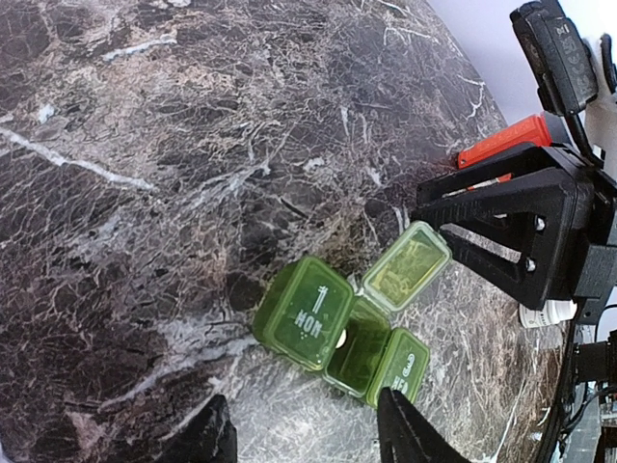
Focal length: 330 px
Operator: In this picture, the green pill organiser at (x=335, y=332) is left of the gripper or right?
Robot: right
